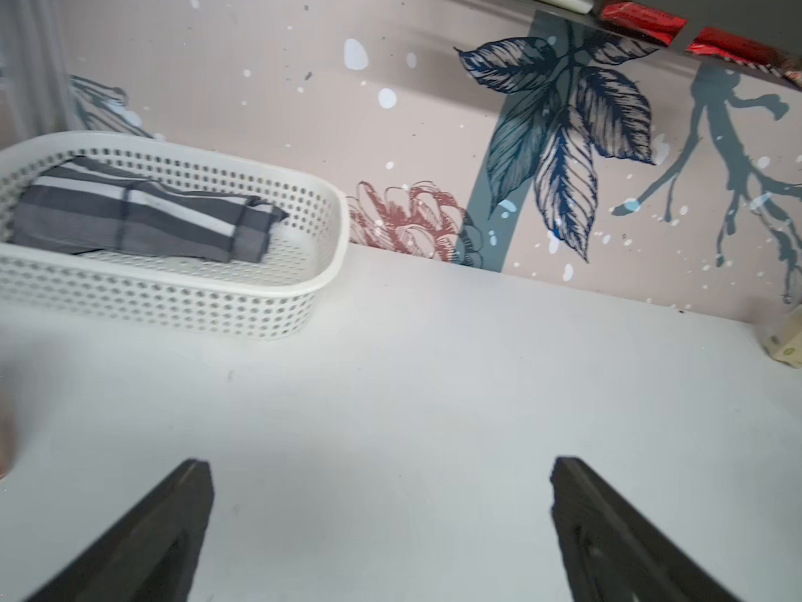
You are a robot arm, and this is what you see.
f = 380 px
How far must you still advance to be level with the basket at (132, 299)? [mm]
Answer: 218 mm
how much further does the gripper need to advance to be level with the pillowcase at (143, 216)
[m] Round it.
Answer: 0.31 m
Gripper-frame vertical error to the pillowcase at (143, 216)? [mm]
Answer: down by 52 mm
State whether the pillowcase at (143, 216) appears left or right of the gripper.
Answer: left
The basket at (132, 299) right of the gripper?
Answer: no
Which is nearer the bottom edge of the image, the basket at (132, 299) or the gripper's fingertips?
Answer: the gripper's fingertips
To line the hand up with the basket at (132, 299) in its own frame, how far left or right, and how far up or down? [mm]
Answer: left by 221 mm and down by 89 mm
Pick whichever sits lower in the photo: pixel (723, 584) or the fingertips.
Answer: pixel (723, 584)
